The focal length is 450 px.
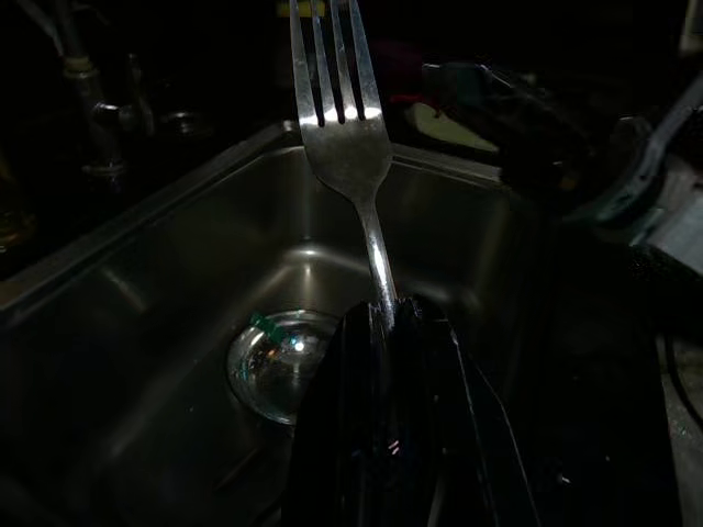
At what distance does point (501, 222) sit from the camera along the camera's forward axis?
0.528m

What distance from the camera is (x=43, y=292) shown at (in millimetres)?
354

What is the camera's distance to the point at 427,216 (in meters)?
0.568

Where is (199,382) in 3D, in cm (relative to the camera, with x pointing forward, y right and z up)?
(50.6, -17.2, -13.9)

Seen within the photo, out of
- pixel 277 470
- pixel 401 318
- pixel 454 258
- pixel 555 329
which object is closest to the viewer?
pixel 401 318

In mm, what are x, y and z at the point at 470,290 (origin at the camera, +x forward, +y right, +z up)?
(577, 153, -39)

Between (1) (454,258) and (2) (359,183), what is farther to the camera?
(1) (454,258)

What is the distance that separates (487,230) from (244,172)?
0.993 ft

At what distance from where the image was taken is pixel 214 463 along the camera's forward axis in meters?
0.441

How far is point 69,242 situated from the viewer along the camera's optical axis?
15.56 inches

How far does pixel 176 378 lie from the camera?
50.5 centimetres

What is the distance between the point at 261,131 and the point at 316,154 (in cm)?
50.6

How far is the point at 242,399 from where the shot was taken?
46.5 cm

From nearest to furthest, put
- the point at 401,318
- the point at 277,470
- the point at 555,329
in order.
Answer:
the point at 401,318 < the point at 555,329 < the point at 277,470

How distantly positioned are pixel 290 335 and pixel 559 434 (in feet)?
1.071

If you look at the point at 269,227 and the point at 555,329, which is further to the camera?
the point at 269,227

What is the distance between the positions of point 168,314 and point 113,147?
0.603 ft

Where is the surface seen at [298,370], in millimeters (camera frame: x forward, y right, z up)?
(506, -60, -125)

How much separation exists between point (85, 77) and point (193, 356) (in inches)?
12.16

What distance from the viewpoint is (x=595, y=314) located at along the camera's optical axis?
34.5 centimetres

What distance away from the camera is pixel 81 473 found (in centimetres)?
41.0

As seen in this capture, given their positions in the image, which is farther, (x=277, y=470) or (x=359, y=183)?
(x=277, y=470)

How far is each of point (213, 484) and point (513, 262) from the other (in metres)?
0.387
